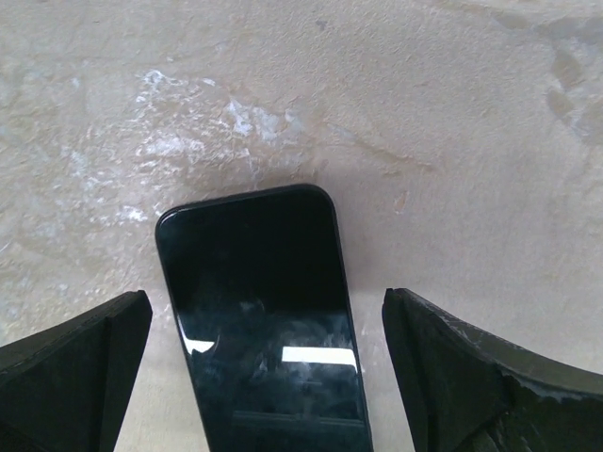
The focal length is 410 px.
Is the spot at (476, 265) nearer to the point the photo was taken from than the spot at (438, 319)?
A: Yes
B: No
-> B
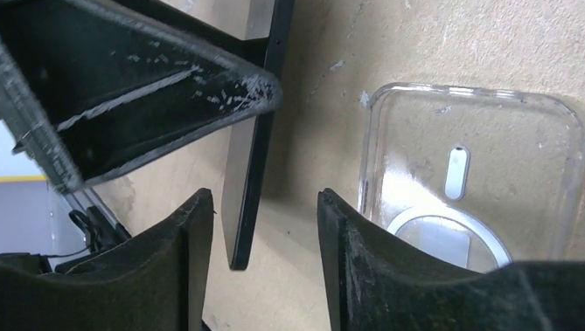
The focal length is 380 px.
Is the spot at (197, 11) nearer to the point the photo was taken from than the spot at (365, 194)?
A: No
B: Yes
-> A
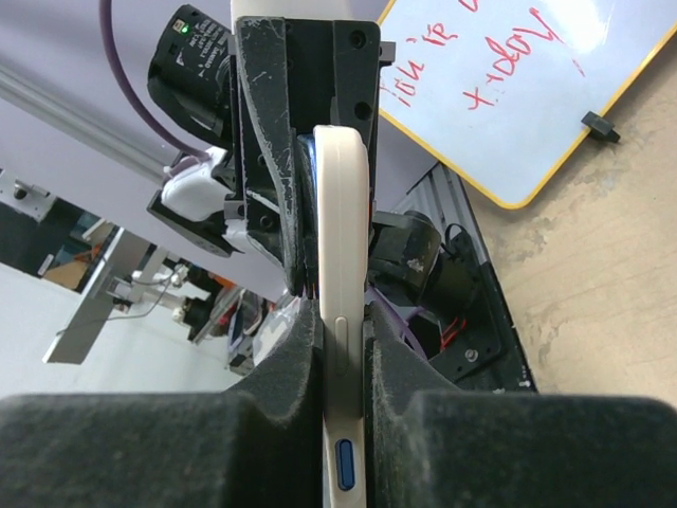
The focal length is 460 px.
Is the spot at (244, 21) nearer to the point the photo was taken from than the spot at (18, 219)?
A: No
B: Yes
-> B
